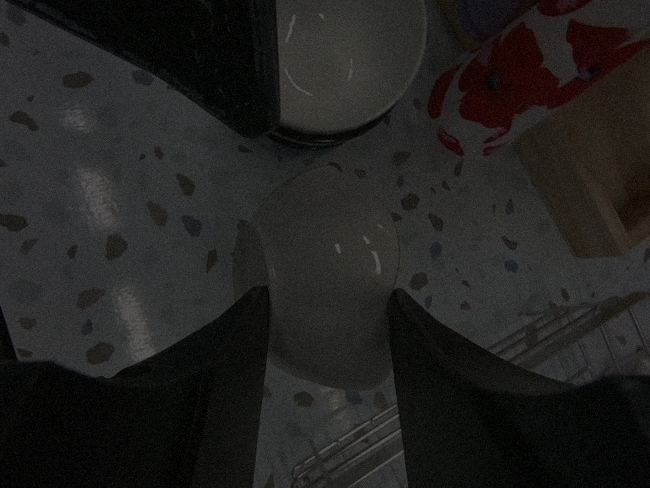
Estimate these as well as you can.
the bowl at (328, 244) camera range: 13.8cm
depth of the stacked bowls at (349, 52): 26.5cm
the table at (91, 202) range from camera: 29.1cm
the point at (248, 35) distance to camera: 8.2cm
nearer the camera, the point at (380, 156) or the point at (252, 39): the point at (252, 39)
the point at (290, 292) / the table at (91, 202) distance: 22.9cm
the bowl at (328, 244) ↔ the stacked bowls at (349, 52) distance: 18.2cm
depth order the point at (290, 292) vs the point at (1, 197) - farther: the point at (1, 197)
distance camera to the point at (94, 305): 28.7cm
